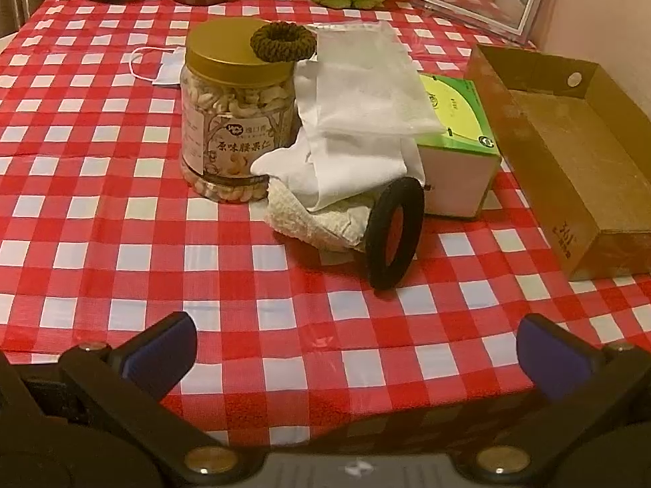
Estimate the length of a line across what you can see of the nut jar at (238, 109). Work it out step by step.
Physical size ≈ 15.9 cm
Edge pixels: (238, 17), (238, 201)
Size in pixels = 201 - 17 = 184 px
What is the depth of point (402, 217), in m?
0.38
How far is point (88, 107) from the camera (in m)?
0.49
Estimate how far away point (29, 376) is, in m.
0.08
